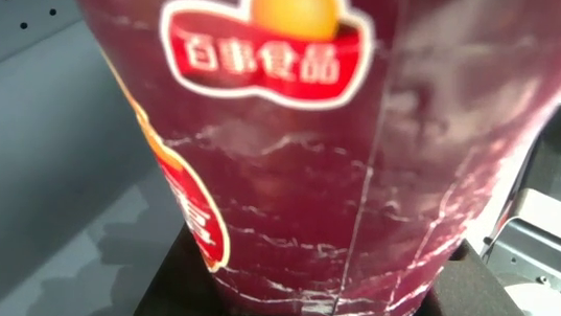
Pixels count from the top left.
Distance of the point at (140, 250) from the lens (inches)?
7.2in.
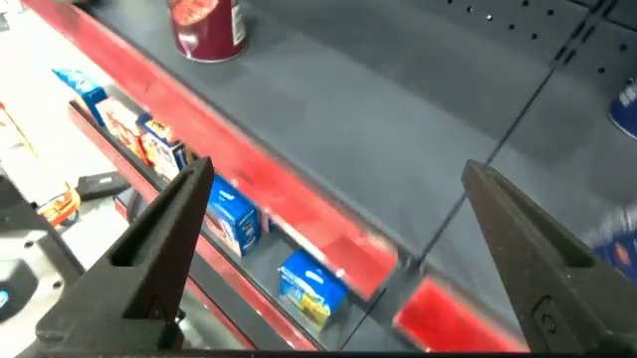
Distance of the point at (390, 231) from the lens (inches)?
8.2in.
